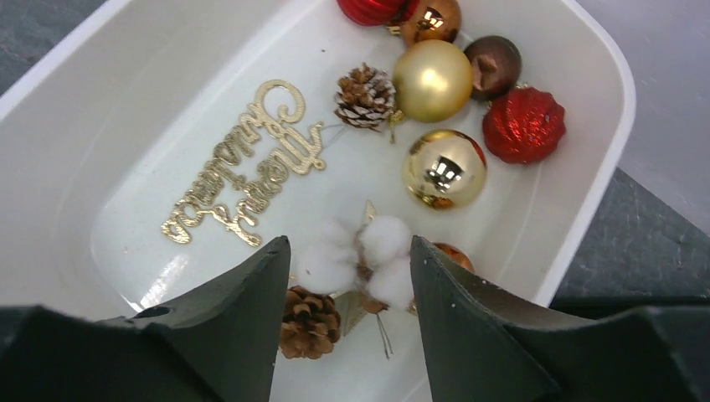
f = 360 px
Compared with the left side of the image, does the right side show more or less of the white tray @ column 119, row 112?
Less.

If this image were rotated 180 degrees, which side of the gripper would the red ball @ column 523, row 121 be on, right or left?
Left.

